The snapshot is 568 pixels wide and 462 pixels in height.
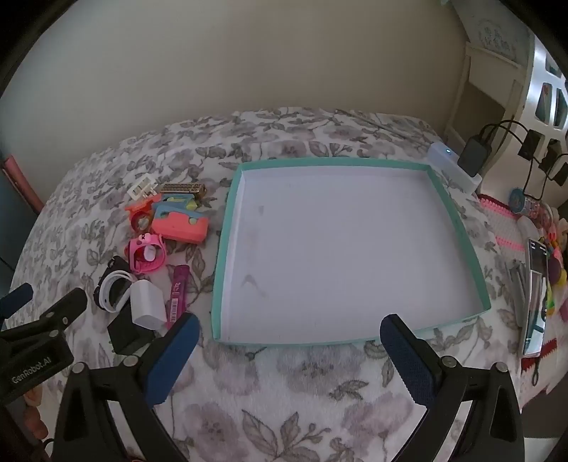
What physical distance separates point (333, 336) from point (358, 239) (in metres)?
0.113

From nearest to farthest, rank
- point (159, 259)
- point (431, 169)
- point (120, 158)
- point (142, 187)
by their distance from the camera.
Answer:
point (159, 259)
point (431, 169)
point (142, 187)
point (120, 158)

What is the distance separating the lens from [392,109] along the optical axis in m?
0.438

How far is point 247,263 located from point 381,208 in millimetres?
182

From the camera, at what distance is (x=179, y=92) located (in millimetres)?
419

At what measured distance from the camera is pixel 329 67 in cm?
37.3

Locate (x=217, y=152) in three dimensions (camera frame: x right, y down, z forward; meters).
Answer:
(-0.125, -0.176, 0.349)

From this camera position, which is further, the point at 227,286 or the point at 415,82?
the point at 415,82

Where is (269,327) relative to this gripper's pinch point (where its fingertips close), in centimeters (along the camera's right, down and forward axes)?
(-1.8, 3.8, 7.2)

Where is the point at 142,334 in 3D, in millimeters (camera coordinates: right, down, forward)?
(-153, 88, 179)

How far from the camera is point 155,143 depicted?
42.5 cm

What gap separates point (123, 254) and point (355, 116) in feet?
1.716

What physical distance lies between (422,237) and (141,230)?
0.371m

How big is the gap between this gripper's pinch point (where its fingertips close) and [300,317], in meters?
0.081

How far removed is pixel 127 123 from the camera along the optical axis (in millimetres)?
465

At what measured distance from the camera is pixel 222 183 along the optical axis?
0.312 metres

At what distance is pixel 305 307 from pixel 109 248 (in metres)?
0.317

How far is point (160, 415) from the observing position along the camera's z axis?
0.499 ft

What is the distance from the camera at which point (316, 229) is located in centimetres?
25.4

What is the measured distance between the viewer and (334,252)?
0.237m

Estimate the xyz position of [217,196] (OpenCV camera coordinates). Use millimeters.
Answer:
(-102, -78, 299)

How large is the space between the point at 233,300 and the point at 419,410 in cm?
22.7

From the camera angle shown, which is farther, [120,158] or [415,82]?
[120,158]

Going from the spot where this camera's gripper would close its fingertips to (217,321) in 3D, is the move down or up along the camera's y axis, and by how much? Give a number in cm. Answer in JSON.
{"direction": "down", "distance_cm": 2.7}

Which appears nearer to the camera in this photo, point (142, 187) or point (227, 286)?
point (227, 286)

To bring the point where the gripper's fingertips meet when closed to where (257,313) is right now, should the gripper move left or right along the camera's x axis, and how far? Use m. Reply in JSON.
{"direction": "left", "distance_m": 0.031}

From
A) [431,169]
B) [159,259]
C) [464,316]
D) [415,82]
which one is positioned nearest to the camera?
[464,316]
